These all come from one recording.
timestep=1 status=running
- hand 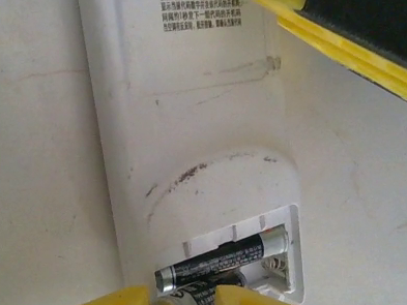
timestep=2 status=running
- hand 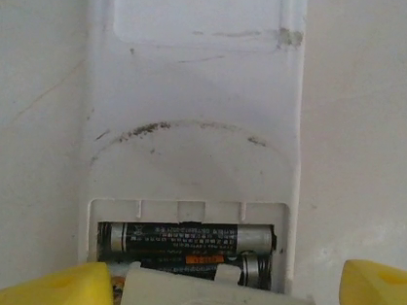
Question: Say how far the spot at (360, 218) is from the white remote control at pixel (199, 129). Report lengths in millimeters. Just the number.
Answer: 65

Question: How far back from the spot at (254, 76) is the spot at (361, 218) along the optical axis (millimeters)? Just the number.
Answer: 27

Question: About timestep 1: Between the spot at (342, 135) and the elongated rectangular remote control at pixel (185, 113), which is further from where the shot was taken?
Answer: spot at (342, 135)

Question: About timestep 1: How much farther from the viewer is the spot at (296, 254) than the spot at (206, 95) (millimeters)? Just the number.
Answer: 22

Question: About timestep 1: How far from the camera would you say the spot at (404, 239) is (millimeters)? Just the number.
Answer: 192

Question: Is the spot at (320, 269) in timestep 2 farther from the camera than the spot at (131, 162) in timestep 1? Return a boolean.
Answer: True

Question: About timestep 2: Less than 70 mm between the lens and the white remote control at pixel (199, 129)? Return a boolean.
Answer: False

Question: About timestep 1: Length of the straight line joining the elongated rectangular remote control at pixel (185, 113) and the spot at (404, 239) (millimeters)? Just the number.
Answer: 142

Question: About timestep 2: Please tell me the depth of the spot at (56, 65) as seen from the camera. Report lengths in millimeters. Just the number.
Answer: 105

